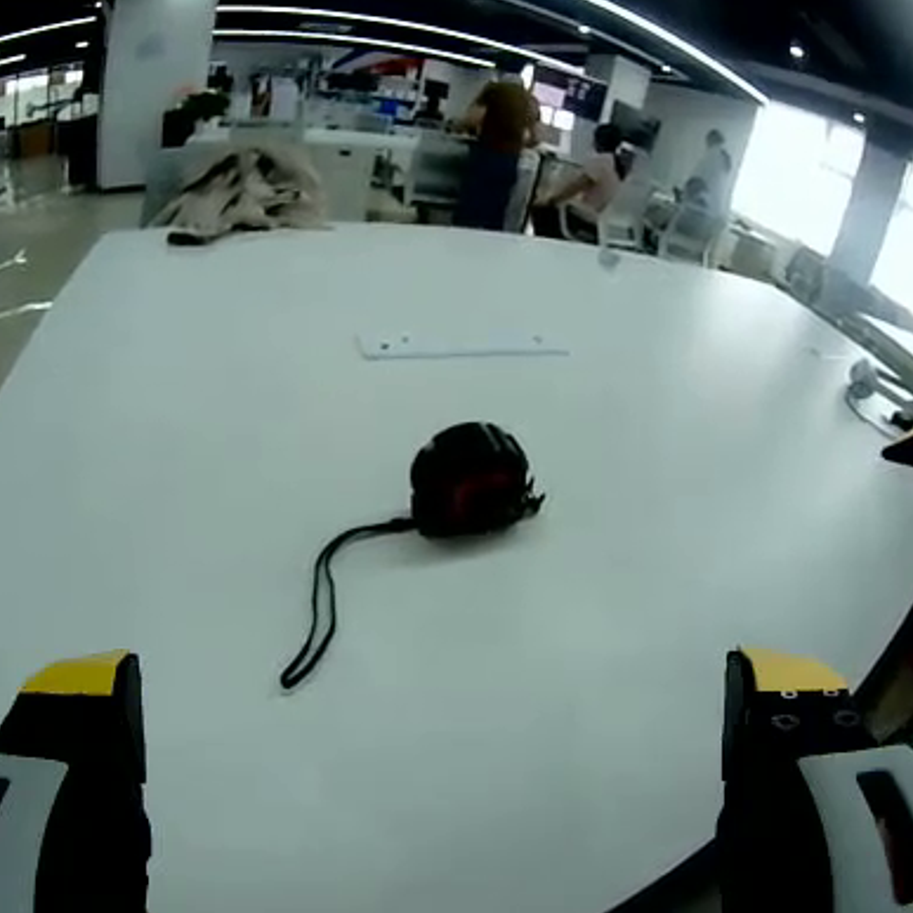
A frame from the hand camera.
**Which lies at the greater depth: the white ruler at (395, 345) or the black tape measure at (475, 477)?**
the white ruler

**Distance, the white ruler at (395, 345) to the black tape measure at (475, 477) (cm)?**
31.0 cm

